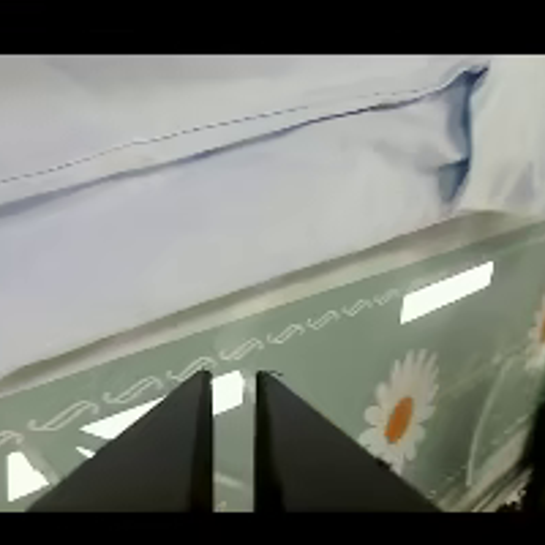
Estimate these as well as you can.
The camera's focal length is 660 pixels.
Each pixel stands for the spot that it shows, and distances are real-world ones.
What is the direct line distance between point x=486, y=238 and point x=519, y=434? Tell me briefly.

That's roughly 32.7 centimetres.

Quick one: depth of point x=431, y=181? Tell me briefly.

Somewhere near 44.4 centimetres.

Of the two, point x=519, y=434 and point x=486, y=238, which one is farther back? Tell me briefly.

Point x=519, y=434 is farther.

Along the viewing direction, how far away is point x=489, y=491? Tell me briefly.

It's about 73.4 centimetres away.

